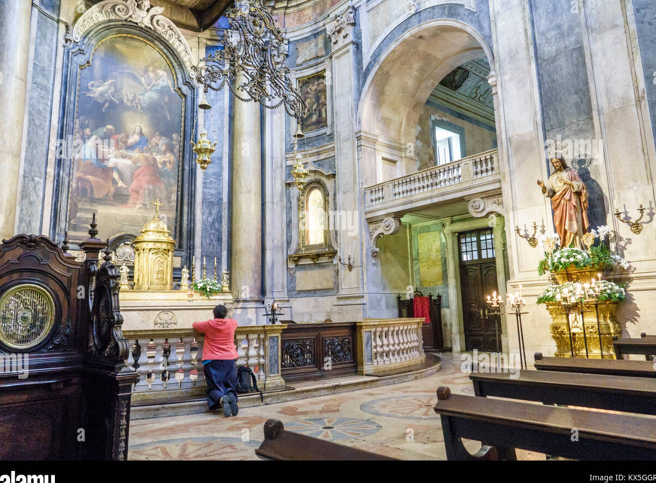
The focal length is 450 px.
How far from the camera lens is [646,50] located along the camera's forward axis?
815 cm

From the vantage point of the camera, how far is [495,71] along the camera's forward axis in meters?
10.5

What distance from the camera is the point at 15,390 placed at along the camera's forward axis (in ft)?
10.3

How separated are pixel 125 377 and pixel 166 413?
263cm

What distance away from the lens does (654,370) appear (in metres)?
3.62

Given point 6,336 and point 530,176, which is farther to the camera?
point 530,176

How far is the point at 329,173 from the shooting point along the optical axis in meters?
14.1

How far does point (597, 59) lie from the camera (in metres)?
8.66

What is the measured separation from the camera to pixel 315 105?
49.0ft

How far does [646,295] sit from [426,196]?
5.37 m

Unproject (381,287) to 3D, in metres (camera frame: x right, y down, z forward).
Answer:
(1.56, 1.36, 13.15)

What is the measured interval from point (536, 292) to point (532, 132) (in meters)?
3.36

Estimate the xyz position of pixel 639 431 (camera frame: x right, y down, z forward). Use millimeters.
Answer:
(1431, 870, 2056)

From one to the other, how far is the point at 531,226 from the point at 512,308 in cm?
189

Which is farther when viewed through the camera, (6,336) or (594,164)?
(594,164)

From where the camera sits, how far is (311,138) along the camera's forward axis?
1486cm

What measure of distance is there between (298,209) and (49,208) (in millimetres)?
6816

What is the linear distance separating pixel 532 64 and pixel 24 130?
11.5 m

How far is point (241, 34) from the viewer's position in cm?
810

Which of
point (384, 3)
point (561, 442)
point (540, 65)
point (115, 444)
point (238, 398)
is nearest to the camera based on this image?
point (561, 442)

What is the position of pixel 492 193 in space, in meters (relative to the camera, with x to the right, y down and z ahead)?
(3.78, -1.10, 10.35)

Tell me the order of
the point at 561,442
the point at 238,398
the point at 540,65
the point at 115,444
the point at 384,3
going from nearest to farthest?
the point at 561,442 < the point at 115,444 < the point at 238,398 < the point at 540,65 < the point at 384,3

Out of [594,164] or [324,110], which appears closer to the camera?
[594,164]
